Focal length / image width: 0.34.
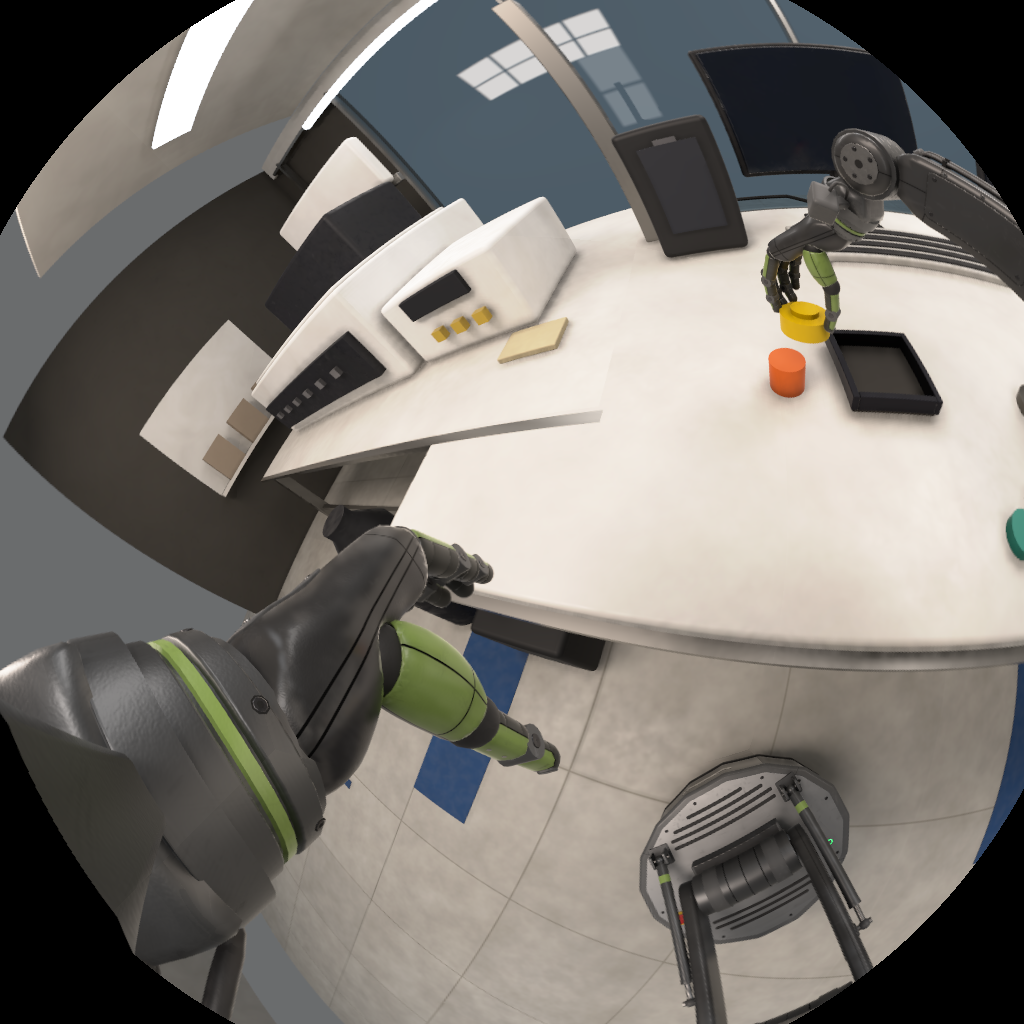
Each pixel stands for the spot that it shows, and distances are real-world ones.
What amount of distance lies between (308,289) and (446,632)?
193.6 centimetres

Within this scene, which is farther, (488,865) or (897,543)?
(488,865)

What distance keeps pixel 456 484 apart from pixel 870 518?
0.694 meters

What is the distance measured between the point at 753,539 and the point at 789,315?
282 mm

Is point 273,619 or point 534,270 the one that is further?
point 534,270

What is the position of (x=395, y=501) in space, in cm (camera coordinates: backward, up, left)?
(-230.1, 7.2, 79.4)

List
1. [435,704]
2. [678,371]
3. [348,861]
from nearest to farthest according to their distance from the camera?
[435,704] < [678,371] < [348,861]

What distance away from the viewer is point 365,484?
272.6cm

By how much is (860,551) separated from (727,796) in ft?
2.092

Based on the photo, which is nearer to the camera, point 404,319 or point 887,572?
point 887,572

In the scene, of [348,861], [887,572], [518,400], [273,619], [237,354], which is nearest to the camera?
[273,619]

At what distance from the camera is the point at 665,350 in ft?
1.892

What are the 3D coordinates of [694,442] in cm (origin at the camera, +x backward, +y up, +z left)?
(-45.1, 10.0, -26.2)

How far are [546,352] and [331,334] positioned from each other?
881mm

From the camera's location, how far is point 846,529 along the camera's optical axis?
273 mm

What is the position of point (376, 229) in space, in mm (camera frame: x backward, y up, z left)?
(-1203, 1347, 646)

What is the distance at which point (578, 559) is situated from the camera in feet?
1.519

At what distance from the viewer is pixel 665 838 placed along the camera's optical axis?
499mm

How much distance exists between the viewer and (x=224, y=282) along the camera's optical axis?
197.3 centimetres

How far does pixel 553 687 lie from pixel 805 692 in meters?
0.835

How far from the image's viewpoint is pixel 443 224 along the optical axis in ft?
4.004

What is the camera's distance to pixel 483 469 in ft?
2.217

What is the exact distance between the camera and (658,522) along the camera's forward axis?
16.72 inches
